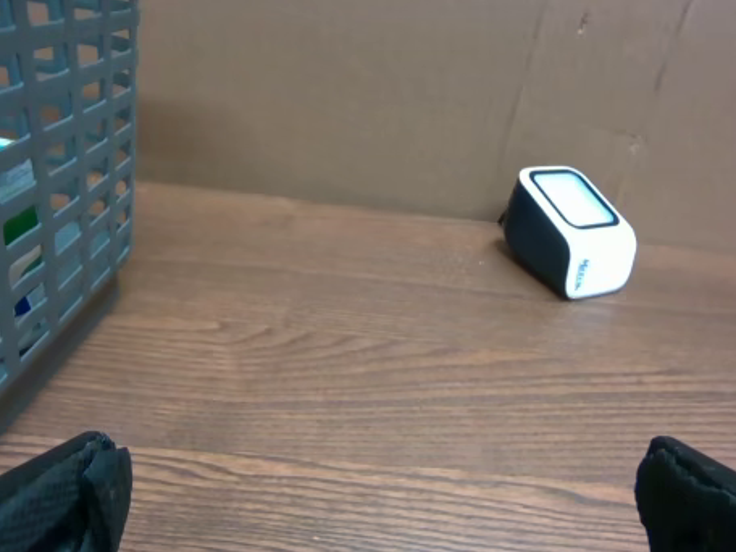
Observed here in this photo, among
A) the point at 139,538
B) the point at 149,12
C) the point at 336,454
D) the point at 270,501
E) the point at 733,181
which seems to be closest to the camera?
the point at 139,538

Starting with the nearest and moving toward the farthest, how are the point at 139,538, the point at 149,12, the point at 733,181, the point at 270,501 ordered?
the point at 139,538 → the point at 270,501 → the point at 149,12 → the point at 733,181

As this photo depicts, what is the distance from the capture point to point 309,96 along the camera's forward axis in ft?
1.893

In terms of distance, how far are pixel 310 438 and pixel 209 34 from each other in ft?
1.446

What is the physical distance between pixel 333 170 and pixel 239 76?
0.143m

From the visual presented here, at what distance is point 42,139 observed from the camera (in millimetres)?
260

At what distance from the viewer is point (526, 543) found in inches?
10.70

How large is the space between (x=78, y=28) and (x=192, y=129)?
330 millimetres

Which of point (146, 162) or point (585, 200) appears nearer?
point (585, 200)

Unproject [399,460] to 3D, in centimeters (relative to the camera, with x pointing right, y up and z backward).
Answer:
(1.8, -10.9, -30.7)

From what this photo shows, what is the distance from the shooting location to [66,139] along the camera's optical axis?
288 millimetres

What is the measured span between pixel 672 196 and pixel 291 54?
472 mm

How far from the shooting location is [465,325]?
1.439 feet

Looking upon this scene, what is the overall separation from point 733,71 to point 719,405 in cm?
37.5

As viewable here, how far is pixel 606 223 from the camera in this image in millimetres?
498

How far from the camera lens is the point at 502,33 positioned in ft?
1.765

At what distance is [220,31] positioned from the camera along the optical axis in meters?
0.546

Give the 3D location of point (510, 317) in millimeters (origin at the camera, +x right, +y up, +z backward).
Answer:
(124, -36, -457)

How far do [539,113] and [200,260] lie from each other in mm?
393

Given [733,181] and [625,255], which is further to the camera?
[733,181]

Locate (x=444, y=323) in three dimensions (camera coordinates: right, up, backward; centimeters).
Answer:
(6.4, -4.0, -43.7)

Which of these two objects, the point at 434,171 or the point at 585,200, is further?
the point at 434,171

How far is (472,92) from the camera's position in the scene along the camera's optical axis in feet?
1.869
